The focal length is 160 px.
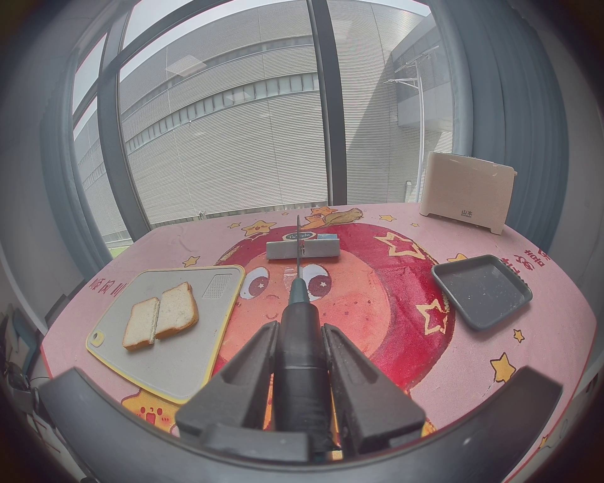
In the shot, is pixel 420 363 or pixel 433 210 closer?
pixel 420 363

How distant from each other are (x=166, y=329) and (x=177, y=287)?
71 mm

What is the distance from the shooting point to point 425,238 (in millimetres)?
270

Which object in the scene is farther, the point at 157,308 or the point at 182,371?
the point at 157,308

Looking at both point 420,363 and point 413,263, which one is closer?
point 420,363

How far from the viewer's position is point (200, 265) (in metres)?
0.270

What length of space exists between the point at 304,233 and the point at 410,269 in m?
0.203

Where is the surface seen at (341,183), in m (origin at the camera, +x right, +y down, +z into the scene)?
(0.169, -0.249, 0.669)

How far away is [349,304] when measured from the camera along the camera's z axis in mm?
174

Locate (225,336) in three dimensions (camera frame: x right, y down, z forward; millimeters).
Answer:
(-80, 100, 151)

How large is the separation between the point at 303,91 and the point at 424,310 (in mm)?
1032

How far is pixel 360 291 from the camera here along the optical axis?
18.9 cm

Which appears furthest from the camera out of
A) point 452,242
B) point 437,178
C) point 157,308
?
point 437,178

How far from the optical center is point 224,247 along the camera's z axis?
319 millimetres

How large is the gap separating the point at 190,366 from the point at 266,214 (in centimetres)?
39.5

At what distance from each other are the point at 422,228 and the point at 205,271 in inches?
16.80

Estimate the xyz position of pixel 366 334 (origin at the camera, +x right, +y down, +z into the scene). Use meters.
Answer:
(0.062, 0.089, 0.140)

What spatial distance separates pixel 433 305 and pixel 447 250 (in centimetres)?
14.3

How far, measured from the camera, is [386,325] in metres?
0.144

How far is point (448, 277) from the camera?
0.175m

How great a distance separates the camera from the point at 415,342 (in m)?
0.122

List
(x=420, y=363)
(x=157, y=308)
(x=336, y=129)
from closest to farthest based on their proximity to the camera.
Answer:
(x=420, y=363), (x=157, y=308), (x=336, y=129)

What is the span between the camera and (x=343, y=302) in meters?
0.178
